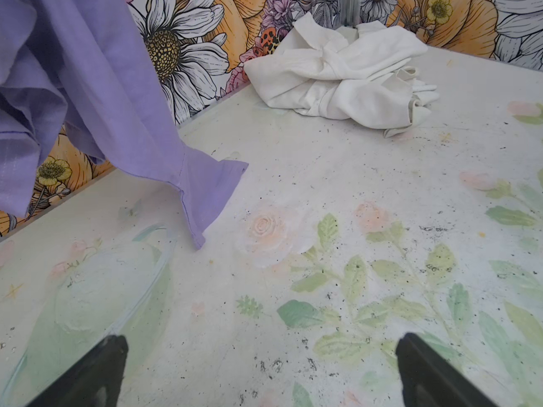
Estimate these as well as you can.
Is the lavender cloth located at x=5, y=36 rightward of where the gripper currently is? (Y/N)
N
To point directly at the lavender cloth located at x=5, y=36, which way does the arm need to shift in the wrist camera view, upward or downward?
up
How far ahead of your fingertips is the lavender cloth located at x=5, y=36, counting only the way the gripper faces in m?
0.156
